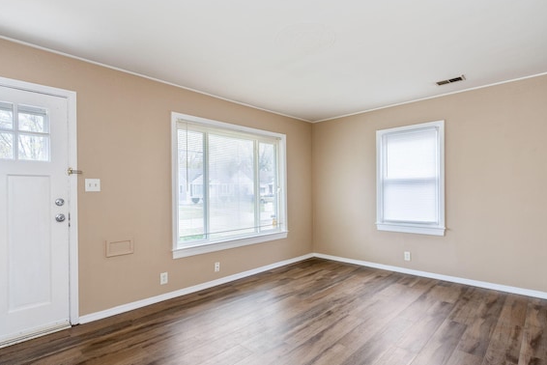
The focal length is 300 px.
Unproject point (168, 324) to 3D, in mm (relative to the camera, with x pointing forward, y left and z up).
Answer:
(2781, 986, -1340)

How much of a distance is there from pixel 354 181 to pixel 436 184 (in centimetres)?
126

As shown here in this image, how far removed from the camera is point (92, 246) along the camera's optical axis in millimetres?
2892

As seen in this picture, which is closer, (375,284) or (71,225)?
(71,225)

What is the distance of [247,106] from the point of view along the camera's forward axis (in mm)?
4446

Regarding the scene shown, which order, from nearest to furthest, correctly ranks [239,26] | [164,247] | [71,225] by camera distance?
[239,26] → [71,225] → [164,247]

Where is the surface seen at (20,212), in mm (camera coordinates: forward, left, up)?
(2542, 2171, -261)

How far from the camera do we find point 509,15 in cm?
220

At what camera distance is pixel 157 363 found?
217 centimetres

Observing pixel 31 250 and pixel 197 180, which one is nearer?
pixel 31 250

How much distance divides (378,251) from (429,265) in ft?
2.44

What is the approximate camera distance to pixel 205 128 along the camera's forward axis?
12.8 ft

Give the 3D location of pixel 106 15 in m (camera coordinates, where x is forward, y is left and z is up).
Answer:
(2.17, 1.22, 1.22)

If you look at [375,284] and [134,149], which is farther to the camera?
[375,284]

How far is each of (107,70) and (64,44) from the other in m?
0.46

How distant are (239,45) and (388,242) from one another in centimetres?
356

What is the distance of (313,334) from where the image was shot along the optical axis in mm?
2598

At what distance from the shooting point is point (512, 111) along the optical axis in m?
3.55

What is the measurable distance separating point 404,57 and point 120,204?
3.21 m

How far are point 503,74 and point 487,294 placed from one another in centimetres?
254

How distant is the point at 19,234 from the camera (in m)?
2.53

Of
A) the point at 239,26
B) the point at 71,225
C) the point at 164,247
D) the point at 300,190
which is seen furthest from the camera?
the point at 300,190

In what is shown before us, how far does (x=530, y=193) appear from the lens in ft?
11.3
